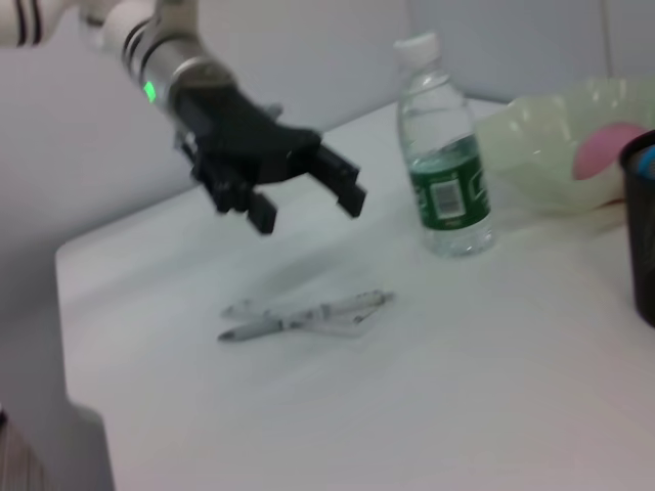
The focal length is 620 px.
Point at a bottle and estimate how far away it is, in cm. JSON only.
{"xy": [435, 118], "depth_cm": 46.6}
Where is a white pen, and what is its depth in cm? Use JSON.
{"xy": [323, 312], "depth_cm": 49.2}
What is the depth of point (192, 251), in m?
0.69
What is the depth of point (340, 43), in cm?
92.9
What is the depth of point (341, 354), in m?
0.45
